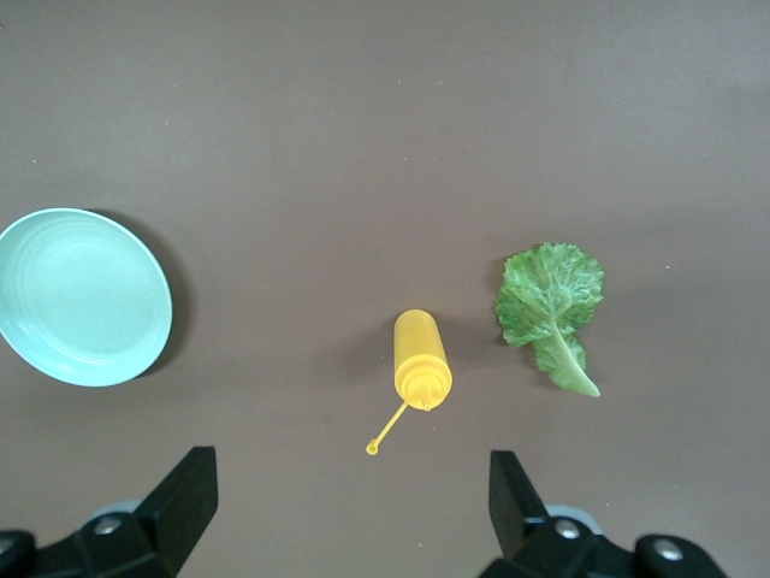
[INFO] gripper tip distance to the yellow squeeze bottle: 21.7 centimetres.
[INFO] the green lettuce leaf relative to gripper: 18.3 centimetres to the right, 1.7 centimetres up, 32.8 centimetres forward.
